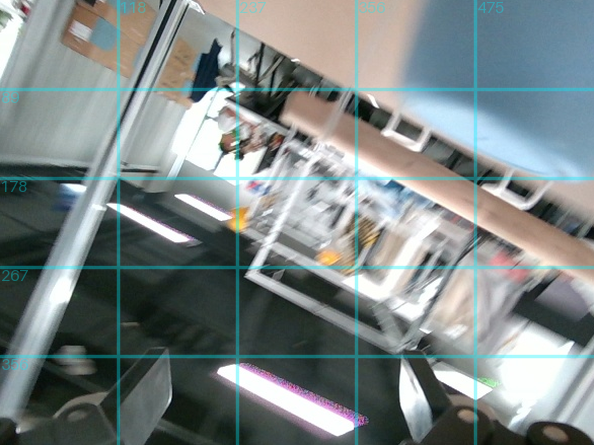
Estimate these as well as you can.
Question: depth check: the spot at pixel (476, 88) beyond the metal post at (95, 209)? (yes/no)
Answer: no

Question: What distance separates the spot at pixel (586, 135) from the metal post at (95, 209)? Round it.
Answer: 83 cm

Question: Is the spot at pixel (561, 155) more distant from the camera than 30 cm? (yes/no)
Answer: no

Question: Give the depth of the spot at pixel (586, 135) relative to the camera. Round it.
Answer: 15 cm

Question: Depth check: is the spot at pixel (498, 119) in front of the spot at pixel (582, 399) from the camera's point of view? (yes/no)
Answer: yes

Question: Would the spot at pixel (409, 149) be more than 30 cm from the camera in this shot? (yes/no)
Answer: no

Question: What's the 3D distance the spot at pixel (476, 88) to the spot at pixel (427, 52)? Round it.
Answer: 3 cm

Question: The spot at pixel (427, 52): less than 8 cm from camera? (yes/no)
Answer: no

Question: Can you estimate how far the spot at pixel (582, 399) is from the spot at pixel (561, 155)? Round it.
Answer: 84 cm

